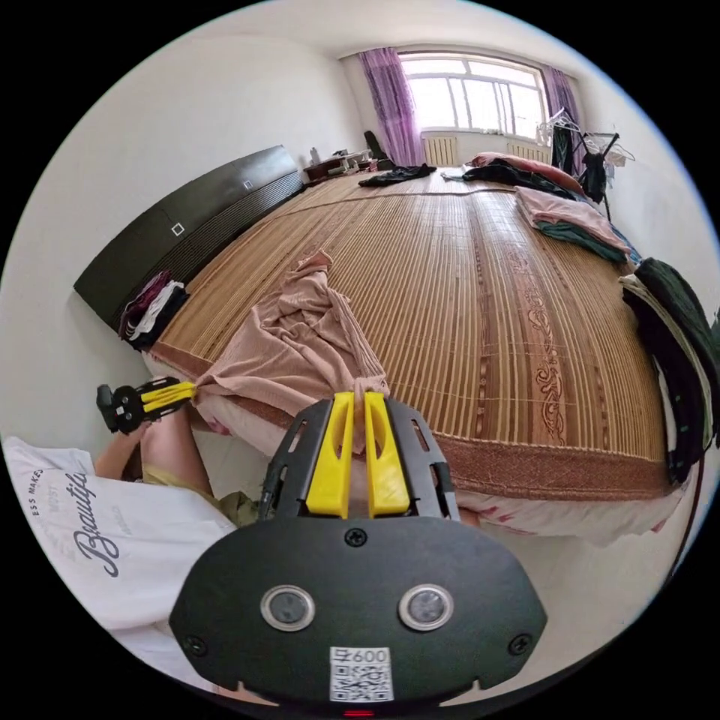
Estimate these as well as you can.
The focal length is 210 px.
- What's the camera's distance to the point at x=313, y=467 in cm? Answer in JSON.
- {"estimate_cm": 6.9}
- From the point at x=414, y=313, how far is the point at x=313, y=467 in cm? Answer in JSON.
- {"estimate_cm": 36.0}
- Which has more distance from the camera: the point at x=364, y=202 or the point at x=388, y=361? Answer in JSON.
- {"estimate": "point at x=364, y=202"}
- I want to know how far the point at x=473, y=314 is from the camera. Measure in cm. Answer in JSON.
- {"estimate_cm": 34.3}
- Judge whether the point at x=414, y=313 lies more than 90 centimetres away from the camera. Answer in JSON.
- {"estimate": false}
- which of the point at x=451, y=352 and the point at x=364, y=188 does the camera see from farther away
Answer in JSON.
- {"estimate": "point at x=364, y=188"}
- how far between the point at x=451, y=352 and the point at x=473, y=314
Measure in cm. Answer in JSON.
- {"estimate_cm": 9.5}
